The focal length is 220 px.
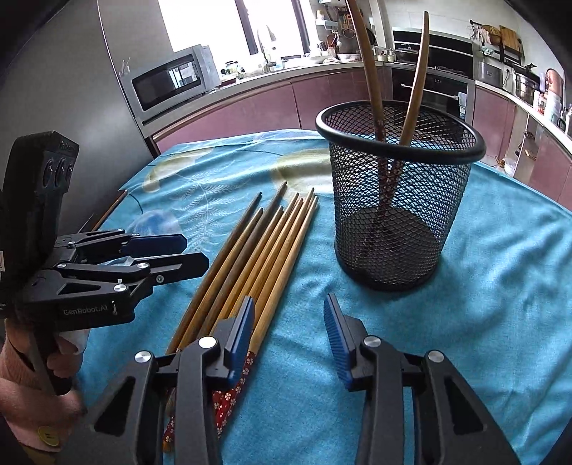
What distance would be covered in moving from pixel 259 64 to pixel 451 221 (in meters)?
1.699

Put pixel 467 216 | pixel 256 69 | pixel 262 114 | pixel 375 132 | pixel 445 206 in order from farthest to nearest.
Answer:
pixel 256 69, pixel 262 114, pixel 467 216, pixel 375 132, pixel 445 206

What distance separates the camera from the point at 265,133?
1.129ft

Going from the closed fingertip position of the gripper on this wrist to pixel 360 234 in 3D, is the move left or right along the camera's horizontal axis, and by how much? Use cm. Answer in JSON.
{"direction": "right", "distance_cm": 3.9}

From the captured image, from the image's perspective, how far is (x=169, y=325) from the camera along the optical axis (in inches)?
5.78

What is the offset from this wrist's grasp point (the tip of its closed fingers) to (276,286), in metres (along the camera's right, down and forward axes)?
(-0.009, -0.010, 0.019)

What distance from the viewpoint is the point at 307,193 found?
0.218 meters

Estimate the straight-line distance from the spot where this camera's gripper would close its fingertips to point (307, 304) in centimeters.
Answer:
1.6

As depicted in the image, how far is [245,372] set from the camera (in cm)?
11.3

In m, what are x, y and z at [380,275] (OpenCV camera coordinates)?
(0.057, 0.017, 0.127)

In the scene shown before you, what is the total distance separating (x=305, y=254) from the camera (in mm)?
167

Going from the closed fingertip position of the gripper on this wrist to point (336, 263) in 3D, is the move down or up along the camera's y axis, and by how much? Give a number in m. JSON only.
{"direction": "up", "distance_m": 0.025}

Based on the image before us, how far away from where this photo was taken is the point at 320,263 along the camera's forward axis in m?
0.159

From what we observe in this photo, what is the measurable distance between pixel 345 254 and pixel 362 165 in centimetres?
7.2

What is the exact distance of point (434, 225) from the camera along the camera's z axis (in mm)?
91

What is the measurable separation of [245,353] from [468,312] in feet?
0.459

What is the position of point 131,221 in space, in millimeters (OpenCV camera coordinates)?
(-238, -40, 271)

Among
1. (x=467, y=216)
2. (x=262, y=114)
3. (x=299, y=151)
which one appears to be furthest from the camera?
(x=262, y=114)

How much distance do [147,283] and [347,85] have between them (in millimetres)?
1690

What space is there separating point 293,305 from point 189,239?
13.4cm

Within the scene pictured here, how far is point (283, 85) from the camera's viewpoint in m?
0.853

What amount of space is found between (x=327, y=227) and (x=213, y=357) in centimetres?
14.0

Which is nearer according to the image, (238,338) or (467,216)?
(238,338)

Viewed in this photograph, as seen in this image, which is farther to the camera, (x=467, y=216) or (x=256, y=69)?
(x=256, y=69)

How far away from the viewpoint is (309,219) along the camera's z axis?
7.36 inches

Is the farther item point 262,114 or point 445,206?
point 262,114

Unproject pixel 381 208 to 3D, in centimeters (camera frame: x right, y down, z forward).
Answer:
(4.3, -1.8, 9.2)
